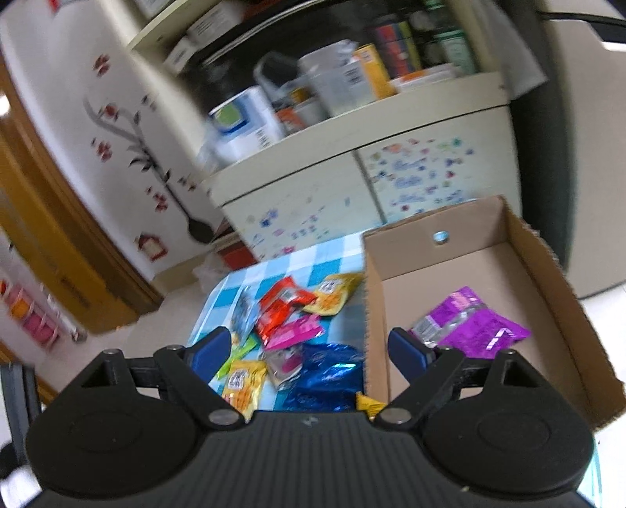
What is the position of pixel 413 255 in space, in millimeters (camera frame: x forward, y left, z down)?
(349, -129, -10)

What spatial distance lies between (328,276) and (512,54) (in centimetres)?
48.1

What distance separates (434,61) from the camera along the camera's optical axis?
363 mm

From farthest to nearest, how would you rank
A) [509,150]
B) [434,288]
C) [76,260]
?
1. [76,260]
2. [509,150]
3. [434,288]

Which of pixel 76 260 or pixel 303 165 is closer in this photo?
pixel 303 165

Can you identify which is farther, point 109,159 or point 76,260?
point 76,260

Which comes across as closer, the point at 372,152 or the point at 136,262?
the point at 372,152

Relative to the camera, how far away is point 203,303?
1.159m

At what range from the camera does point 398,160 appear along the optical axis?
0.415 m

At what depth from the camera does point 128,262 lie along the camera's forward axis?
123.4 centimetres

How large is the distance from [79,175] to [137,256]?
20.75 inches

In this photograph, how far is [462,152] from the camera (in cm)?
38.6

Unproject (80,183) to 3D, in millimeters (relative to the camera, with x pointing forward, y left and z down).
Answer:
(1033, 1098, -385)

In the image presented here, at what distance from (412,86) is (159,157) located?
0.966 m

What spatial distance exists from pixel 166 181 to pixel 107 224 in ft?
1.472

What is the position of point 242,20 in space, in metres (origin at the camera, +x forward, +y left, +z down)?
(0.369, 0.118, -0.429)

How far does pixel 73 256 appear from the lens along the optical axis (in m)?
1.117

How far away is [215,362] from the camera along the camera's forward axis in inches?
4.24

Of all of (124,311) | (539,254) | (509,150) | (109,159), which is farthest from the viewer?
(124,311)

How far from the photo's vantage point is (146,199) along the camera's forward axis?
43.06 inches

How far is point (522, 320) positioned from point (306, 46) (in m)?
0.517

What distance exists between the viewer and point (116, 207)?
1.129 meters

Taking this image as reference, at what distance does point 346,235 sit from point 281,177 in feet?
0.504
